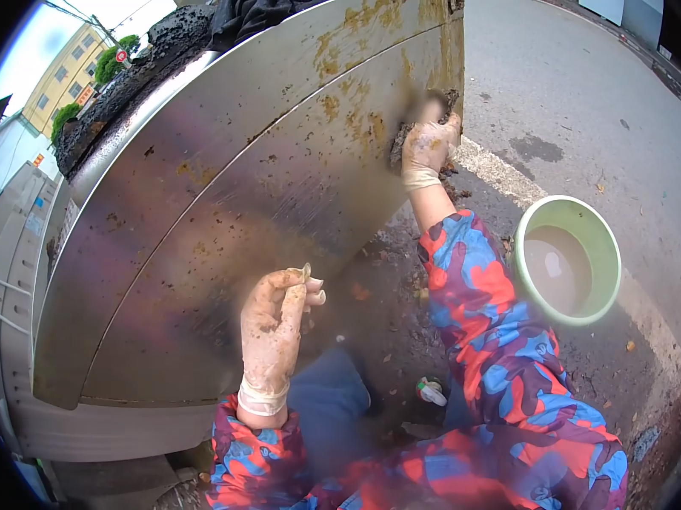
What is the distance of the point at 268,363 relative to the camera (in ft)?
0.732

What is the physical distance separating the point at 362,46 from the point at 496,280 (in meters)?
0.303

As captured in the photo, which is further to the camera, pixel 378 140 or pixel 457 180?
pixel 457 180

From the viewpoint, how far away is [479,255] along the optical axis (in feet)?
0.942

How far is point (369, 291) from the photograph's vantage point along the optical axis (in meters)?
0.853

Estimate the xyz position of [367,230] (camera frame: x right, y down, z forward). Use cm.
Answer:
(4.5, -4.1, 42.9)

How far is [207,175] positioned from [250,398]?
0.710 ft

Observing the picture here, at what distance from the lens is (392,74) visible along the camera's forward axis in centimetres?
24.7

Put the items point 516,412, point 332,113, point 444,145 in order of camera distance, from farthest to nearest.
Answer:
point 444,145
point 332,113
point 516,412

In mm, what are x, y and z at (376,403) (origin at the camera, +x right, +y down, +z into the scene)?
(104, 453, 696)

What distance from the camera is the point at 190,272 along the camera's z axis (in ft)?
0.743

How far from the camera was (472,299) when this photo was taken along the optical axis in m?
0.277

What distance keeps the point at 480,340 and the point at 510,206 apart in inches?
30.26

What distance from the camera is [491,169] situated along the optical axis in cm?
88.0

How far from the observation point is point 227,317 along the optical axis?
1.006ft

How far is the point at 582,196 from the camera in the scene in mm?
693

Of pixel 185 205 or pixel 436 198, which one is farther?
pixel 436 198

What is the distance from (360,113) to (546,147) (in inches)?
44.15

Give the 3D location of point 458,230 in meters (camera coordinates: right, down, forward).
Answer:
(0.142, -0.030, 0.291)

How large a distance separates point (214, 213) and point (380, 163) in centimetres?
23.3

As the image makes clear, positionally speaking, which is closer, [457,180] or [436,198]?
[436,198]

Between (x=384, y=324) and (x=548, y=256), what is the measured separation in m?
0.543

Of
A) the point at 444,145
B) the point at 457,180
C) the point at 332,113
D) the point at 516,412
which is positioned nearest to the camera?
the point at 516,412
